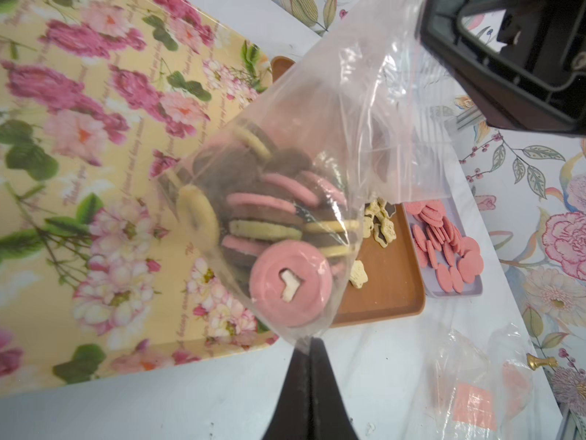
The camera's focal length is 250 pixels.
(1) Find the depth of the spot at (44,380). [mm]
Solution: Approximately 120 millimeters.
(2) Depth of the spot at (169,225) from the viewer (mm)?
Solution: Approximately 179 millimeters.
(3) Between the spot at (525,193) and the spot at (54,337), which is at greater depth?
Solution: The spot at (525,193).
